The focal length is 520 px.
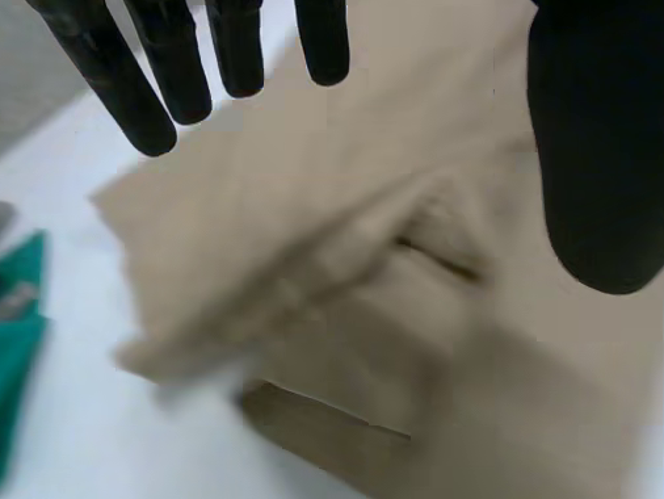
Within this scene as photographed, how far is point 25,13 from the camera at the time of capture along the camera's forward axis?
1.939 feet

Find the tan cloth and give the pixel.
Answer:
(340, 248)

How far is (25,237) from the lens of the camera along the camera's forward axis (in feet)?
1.58

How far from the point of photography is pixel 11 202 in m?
0.55

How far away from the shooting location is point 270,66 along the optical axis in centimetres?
53.3

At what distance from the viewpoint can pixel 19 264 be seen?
1.522 feet

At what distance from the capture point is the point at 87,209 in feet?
1.58
